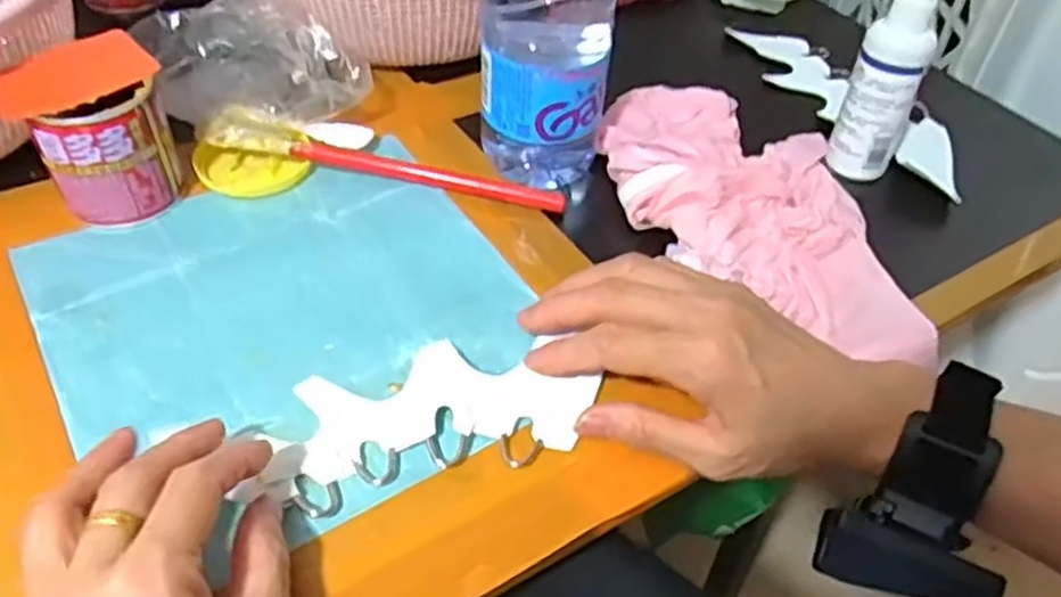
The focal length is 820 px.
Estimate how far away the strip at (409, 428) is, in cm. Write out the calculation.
Edges: (231, 492), (598, 392)
Actual size: about 17.1 cm
Apparent size = sqrt((598 - 231)^2 + (492 - 392)^2) = 380 px
Depth = focal length * actual size / apparent size = 820 * 17.1 / 380 = 36.9 cm
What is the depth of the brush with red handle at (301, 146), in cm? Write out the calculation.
Edges: (207, 125), (563, 195)
Actual size: about 21.4 cm
Apparent size = sqrt((563 - 207)^2 + (195 - 125)^2) = 363 px
Depth = focal length * actual size / apparent size = 820 * 21.4 / 363 = 48.3 cm
